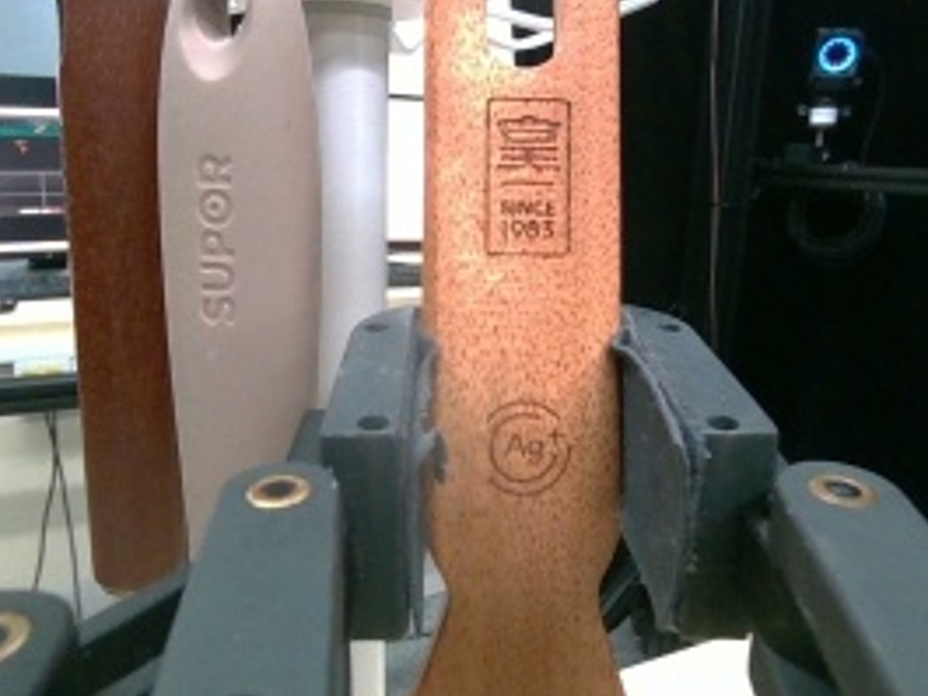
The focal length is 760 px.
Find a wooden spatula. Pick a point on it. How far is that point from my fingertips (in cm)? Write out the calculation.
Where the fingertips would meet: pixel (515, 365), depth ≈ 11.2 cm
Wooden spatula: pixel (520, 680), depth ≈ 8.2 cm
Forward = object depth − fingertip depth = 8.2 − 11.2 = -3.0 cm
Right of the fingertips ≈ -0.2 cm
Down from the fingertips ≈ 3.3 cm
Total distance = √(forward² + right² + down²) = √((-3.0)² + (-0.2)² + 3.3²) = 4.5 cm
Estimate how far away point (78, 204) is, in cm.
12.1
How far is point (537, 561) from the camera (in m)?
0.086
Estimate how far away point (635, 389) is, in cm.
8.6
